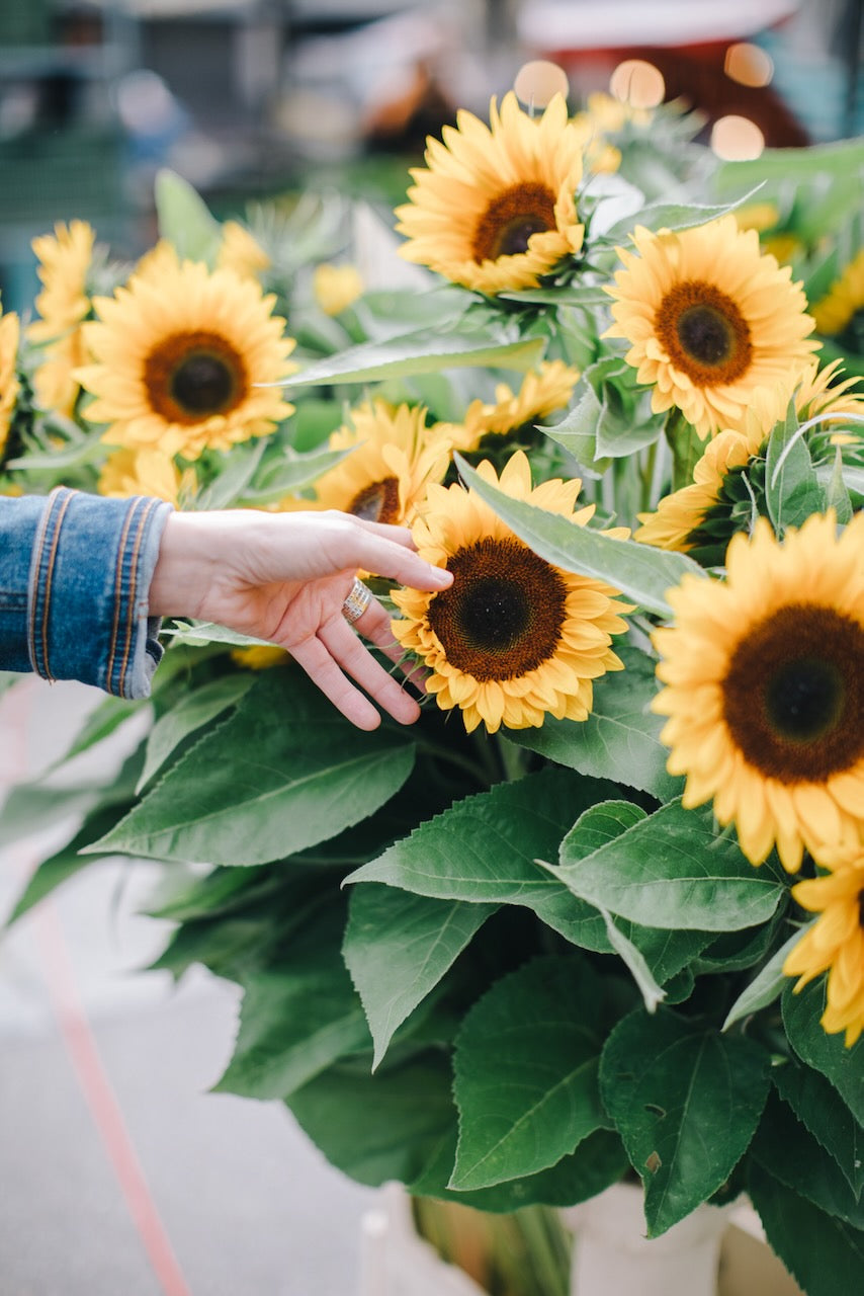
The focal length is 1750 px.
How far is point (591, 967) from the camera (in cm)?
104.4
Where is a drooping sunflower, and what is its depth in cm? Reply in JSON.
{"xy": [507, 610], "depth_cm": 94.1}
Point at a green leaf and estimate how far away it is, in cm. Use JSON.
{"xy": [266, 782], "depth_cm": 101.9}
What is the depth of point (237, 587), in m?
0.95
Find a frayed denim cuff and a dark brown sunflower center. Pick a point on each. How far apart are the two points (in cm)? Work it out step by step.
Frayed denim cuff: at (95, 590), depth ≈ 93.5 cm
Dark brown sunflower center: at (499, 611), depth ≈ 93.8 cm
Offset in the image plane ≈ 21.6 cm
Depth offset = 93.8 - 93.5 = 0.3 cm
Straight-line distance = √(offset in the image plane² + depth offset²) = √(21.6² + 0.3²) = 21.6 cm
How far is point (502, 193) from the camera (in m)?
1.04
